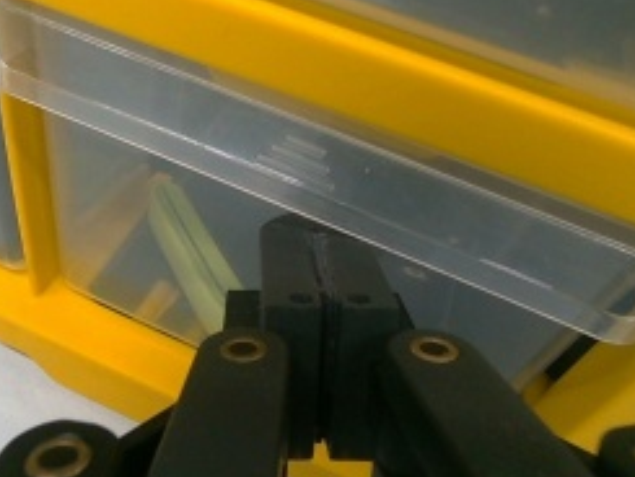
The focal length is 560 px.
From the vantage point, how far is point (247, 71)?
0.082 m

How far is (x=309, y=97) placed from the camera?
82mm

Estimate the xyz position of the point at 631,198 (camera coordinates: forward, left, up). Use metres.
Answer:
(0.077, -0.040, 0.005)

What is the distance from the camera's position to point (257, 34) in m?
0.078

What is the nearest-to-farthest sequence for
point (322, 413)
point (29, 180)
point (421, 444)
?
1. point (421, 444)
2. point (322, 413)
3. point (29, 180)

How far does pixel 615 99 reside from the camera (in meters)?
0.074

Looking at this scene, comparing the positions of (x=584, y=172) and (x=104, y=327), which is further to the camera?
(x=104, y=327)

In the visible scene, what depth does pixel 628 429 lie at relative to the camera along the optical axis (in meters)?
0.067

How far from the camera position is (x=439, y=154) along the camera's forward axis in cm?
8.5

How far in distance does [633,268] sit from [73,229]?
11.1cm

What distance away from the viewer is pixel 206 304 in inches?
5.12

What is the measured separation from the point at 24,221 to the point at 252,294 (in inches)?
2.58

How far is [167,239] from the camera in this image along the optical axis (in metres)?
0.119

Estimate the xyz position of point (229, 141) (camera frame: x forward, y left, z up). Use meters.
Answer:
(0.089, 0.014, 0.015)

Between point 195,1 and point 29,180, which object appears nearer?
point 195,1

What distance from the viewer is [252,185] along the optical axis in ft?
0.297

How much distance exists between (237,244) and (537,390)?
0.187ft

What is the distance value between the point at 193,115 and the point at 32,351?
96 mm

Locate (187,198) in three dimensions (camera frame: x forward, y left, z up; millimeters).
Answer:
(110, 26, 8)

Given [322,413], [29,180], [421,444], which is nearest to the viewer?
[421,444]

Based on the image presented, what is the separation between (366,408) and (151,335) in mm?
78

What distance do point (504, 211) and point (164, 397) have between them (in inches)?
3.70

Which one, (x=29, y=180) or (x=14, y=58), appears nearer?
(x=14, y=58)
